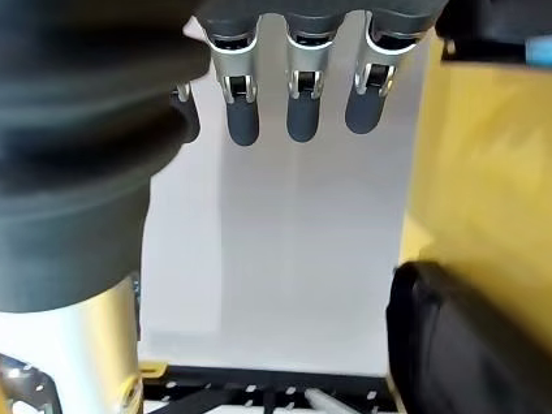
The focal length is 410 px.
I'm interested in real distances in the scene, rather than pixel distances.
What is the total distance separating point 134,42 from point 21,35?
0.50 inches

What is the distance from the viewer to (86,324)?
0.204 ft

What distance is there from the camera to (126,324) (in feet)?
0.225

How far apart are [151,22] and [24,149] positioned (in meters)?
0.023

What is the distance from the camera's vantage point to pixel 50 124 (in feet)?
0.157

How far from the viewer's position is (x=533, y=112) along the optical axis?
0.741 feet

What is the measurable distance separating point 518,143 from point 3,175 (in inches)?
10.24

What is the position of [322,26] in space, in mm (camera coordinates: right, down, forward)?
(14, -55, 126)

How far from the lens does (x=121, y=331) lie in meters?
0.068

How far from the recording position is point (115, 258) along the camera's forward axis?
6.1cm

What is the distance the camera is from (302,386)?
2.019 ft

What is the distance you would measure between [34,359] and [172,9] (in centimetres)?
5.4

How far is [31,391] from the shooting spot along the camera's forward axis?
0.210 ft

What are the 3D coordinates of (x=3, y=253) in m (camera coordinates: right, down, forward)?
(-0.034, 0.006, 0.052)

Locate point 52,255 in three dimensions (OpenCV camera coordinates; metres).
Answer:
(-0.029, 0.006, 0.055)

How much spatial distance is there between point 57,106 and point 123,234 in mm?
21

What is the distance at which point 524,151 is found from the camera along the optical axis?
23.2cm
